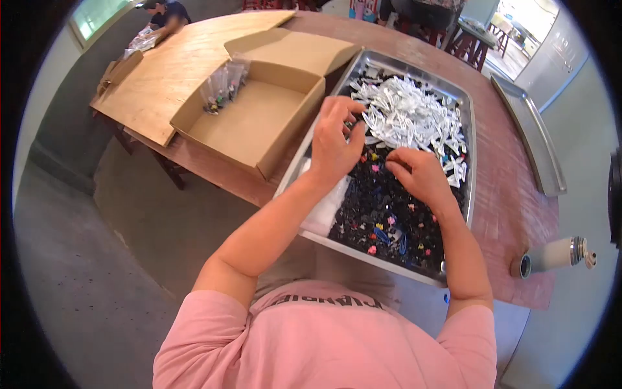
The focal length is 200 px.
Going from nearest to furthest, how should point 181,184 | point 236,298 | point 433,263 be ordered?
point 236,298, point 433,263, point 181,184

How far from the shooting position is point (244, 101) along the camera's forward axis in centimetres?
49.0

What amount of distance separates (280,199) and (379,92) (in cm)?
36.2

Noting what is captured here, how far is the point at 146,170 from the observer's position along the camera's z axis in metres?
1.29

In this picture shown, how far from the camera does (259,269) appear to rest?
275 millimetres

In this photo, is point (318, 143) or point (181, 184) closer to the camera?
point (318, 143)

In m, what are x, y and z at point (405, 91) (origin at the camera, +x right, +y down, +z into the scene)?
(0.210, -0.258, 0.408)

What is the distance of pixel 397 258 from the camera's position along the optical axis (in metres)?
0.36

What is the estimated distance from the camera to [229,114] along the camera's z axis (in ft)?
1.58

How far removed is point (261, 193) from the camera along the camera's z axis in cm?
41.2

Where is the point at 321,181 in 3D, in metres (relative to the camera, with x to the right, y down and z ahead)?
(0.003, -0.022, 0.286)

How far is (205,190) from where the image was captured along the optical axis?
177.1 centimetres

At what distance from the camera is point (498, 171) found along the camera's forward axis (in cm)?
40.9

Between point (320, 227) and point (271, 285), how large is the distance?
0.24 meters

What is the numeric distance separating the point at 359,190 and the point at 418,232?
14.7 centimetres

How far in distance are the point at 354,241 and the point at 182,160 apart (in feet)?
1.56

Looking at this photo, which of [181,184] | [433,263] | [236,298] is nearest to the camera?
[236,298]

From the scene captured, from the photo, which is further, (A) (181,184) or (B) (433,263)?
(A) (181,184)

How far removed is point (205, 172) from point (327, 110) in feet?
1.11

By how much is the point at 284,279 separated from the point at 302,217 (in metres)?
0.28

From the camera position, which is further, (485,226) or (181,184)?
(181,184)

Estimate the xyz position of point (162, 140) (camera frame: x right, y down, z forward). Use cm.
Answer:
(-44.3, -16.1, 41.7)

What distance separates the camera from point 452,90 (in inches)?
19.89
